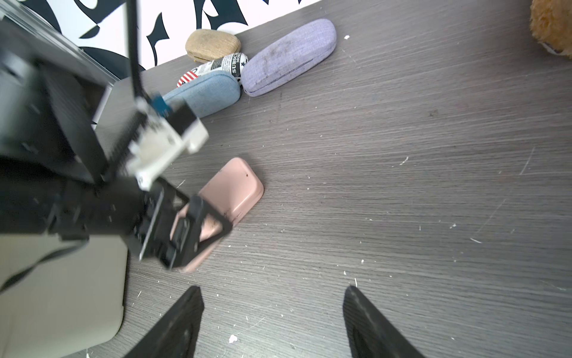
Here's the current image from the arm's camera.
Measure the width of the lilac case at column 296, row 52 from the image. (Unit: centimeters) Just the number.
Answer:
5.9
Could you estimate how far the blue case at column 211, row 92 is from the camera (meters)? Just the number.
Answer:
0.337
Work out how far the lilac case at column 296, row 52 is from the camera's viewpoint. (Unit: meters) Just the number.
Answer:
0.294
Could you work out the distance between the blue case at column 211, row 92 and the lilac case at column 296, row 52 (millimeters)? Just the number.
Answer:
150
